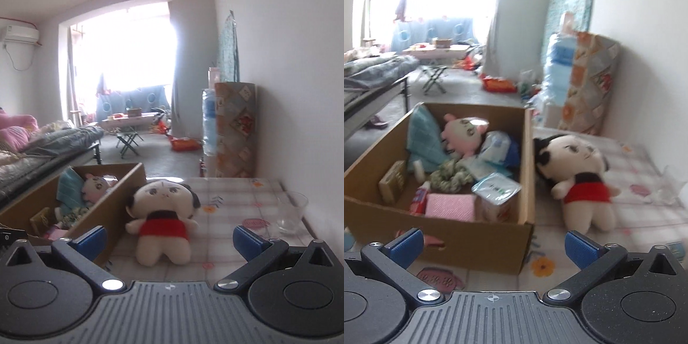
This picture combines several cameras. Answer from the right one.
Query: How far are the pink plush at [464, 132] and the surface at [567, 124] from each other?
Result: 64.6 centimeters
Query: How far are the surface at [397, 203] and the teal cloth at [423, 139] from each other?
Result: 16.2 centimeters
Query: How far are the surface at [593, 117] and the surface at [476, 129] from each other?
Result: 61.9 centimeters
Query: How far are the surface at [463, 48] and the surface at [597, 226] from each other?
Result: 266.7 centimeters
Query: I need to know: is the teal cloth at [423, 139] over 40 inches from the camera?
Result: no
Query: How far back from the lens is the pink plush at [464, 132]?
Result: 47.5 centimeters
